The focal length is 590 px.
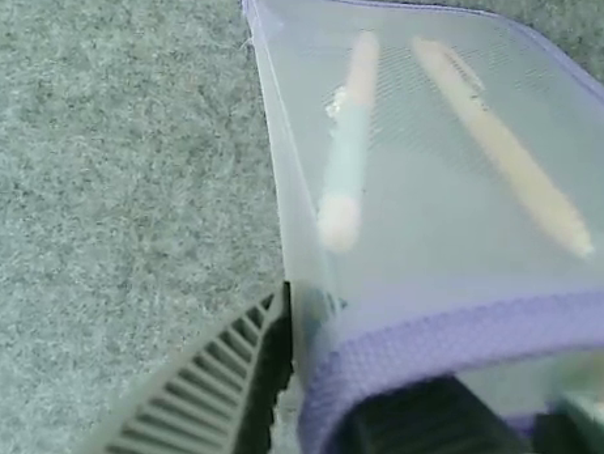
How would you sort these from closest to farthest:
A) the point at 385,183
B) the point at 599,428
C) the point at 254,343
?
the point at 599,428 < the point at 254,343 < the point at 385,183

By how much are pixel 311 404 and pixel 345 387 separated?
1.1 cm

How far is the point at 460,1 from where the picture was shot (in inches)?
10.62

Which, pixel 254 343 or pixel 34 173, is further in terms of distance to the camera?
pixel 34 173

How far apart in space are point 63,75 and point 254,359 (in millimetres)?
206

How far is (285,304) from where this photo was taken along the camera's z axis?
0.438 feet

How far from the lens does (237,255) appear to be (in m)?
0.28

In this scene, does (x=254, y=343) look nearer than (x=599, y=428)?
No

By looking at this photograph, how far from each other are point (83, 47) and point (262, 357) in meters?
0.21

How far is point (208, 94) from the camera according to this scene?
0.27 metres

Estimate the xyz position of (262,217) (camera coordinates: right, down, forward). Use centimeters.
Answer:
(-1.8, -0.4, 27.4)

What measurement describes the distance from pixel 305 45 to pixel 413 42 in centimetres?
4.5

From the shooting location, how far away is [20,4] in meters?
0.26

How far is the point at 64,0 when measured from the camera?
26.4cm

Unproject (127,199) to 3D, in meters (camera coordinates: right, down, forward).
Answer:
(-0.078, -0.012, 0.271)

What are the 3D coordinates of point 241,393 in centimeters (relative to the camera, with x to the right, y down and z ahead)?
(-1.0, 2.7, 9.9)

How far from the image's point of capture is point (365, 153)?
0.17 m

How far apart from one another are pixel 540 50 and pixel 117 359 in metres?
0.24

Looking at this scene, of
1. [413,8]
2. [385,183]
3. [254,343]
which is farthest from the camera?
[413,8]

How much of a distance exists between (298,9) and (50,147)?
0.12 m

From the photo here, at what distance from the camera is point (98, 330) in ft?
0.90

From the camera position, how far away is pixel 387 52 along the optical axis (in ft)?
0.73

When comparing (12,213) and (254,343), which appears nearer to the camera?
(254,343)
